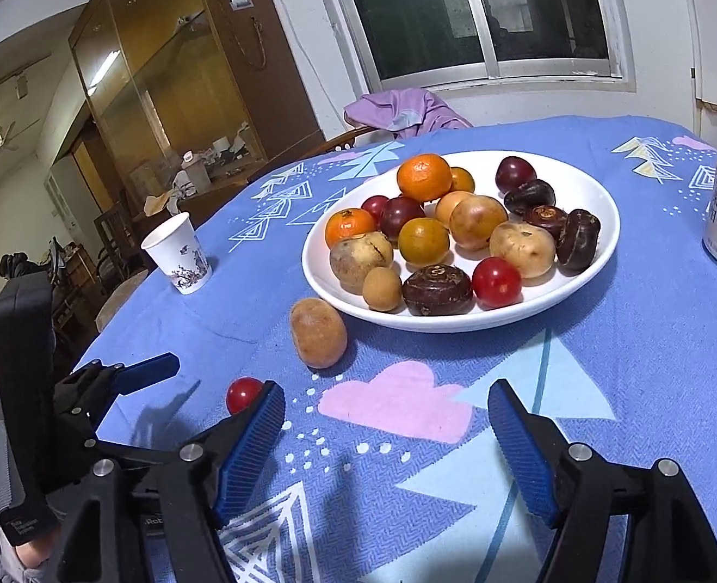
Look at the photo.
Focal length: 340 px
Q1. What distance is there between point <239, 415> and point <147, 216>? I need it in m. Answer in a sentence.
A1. It comes to 1.772m.

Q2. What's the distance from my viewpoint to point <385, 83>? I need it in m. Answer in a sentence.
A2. The depth is 1.325m.

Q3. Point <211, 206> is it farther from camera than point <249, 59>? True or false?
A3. true

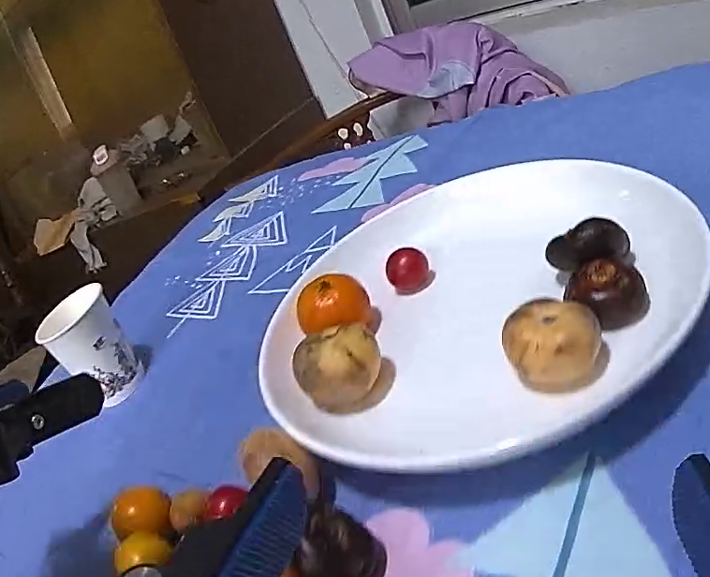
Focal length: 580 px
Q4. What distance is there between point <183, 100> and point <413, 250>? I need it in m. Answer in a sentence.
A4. It comes to 1.438m.

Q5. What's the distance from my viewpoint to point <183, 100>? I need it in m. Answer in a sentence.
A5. The depth is 1.586m.

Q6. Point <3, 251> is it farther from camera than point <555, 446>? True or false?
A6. true

